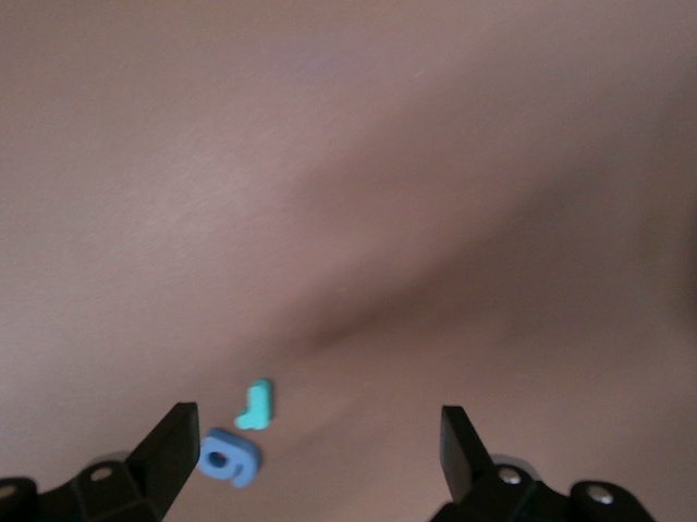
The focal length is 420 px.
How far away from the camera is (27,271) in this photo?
0.706 ft

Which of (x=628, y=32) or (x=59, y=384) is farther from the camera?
(x=59, y=384)

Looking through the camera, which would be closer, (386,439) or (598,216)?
(598,216)

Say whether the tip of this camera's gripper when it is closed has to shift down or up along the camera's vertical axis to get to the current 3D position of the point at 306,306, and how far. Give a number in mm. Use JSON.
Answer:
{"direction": "up", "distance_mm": 37}

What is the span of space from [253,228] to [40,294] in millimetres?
119

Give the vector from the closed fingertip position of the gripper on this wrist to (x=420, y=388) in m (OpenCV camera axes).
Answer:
(0.048, 0.008, 0.061)

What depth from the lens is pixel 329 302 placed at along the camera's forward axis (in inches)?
8.49

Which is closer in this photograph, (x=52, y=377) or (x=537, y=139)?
(x=537, y=139)

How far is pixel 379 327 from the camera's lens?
0.715ft

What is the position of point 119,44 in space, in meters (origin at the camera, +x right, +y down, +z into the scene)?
(-0.107, -0.101, 0.192)

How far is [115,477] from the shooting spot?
0.105 m

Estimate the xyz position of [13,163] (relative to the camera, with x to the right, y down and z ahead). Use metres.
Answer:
(-0.165, -0.049, 0.204)

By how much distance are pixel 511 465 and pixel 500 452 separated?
14.1 centimetres

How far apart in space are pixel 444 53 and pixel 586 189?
93 millimetres

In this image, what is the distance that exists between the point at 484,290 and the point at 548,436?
9.3 cm

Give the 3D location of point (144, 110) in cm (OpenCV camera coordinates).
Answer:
(-9.8, -7.2, 19.8)

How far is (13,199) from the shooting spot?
0.682ft

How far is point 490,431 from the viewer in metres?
0.230

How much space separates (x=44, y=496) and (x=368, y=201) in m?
0.158

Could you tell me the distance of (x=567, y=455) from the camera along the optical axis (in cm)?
23.2

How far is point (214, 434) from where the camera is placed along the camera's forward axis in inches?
8.94

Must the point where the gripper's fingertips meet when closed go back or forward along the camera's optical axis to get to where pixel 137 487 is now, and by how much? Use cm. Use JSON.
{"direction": "back", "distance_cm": 5.9}

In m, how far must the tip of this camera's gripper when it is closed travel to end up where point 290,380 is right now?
0.065

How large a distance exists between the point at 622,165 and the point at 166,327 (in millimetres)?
241

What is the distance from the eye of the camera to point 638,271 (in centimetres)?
21.0
